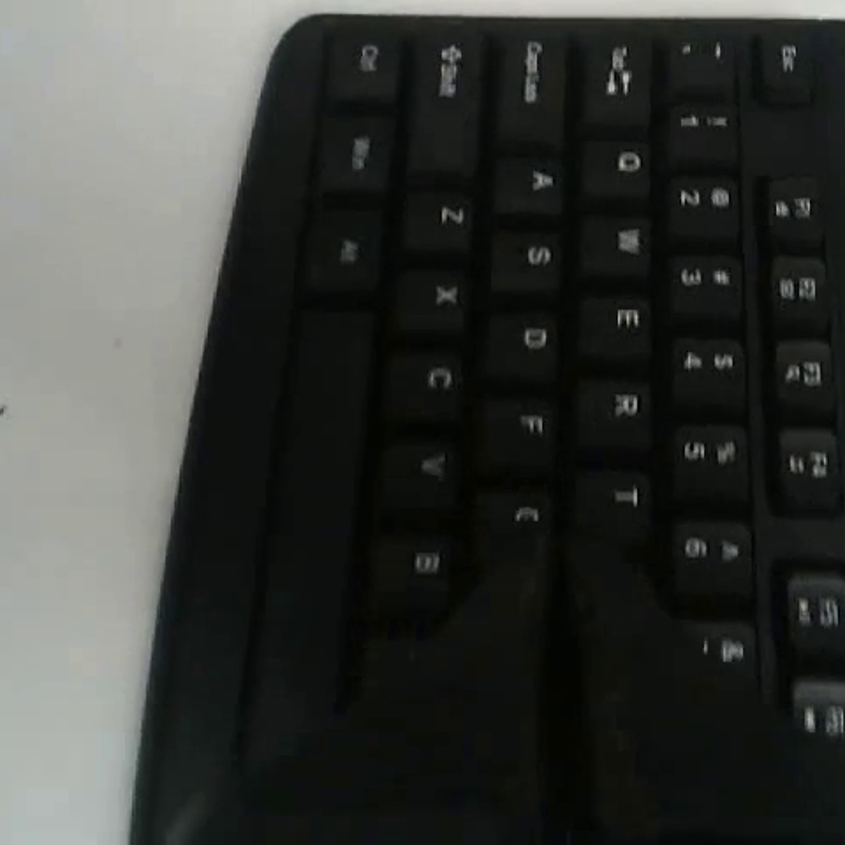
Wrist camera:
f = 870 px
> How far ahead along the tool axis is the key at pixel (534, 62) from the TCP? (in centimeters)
10.9 cm.
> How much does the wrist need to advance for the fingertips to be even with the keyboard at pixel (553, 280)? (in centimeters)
7.6 cm.
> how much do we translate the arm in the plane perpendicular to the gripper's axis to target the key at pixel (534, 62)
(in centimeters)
Left: 0.3 cm, then up: 7.3 cm.
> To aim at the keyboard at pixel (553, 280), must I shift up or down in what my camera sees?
Up.
